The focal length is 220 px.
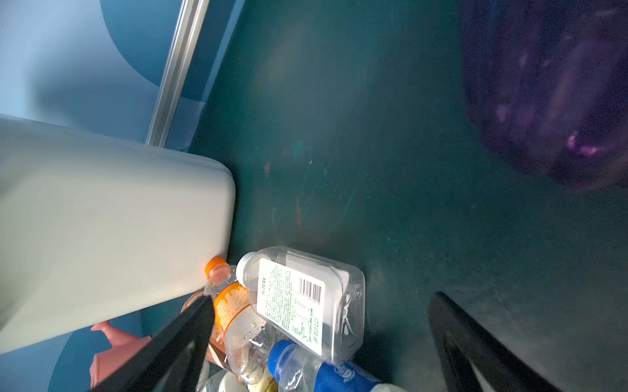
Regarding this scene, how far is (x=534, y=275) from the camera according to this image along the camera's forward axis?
0.124 meters

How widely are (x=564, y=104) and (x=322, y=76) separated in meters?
0.199

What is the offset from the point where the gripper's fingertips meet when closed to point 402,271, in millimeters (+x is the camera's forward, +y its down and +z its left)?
(79, 18, -71)

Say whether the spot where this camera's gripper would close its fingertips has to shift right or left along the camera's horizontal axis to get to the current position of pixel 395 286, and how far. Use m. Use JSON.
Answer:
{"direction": "right", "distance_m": 0.066}

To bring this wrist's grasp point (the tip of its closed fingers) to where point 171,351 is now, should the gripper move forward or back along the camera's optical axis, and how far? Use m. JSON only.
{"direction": "back", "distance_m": 0.023}

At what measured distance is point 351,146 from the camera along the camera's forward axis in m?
0.217

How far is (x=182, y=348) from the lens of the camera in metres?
0.077

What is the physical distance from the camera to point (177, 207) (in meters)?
0.285

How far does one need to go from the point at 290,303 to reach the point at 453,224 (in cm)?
14.9

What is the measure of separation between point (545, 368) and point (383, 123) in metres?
0.173

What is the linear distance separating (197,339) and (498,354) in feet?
0.329

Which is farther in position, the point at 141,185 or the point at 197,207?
the point at 197,207

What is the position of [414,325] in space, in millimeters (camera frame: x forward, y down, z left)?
(164, 102, -75)

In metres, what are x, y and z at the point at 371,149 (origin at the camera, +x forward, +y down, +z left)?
(0.202, -0.026, -0.052)

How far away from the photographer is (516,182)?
0.132 metres

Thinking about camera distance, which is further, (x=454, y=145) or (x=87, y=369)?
(x=87, y=369)

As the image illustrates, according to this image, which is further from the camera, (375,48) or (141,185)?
(141,185)

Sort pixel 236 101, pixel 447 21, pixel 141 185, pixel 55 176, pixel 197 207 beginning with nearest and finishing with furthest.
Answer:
pixel 447 21, pixel 55 176, pixel 141 185, pixel 197 207, pixel 236 101

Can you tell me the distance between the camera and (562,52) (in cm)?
12.3

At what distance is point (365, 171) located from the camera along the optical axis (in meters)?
0.204

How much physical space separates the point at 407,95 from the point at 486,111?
0.190ft

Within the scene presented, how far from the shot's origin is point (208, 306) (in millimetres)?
94

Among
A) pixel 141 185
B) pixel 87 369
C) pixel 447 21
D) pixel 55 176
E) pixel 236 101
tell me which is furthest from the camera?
pixel 87 369

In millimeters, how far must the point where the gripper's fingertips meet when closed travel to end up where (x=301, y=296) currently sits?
107

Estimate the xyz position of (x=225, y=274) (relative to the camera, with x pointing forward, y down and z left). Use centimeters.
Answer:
(28.7, 11.6, 11.6)

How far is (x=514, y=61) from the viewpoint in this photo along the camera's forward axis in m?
0.137

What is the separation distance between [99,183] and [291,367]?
252mm
